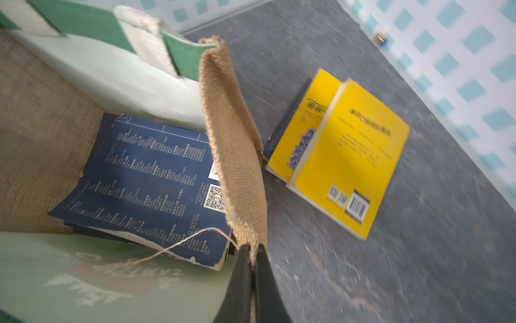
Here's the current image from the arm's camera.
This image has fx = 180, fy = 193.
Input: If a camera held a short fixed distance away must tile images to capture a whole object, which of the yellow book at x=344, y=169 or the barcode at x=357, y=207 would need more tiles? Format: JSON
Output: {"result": "the yellow book"}
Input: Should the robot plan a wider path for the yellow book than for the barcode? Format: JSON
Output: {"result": "yes"}
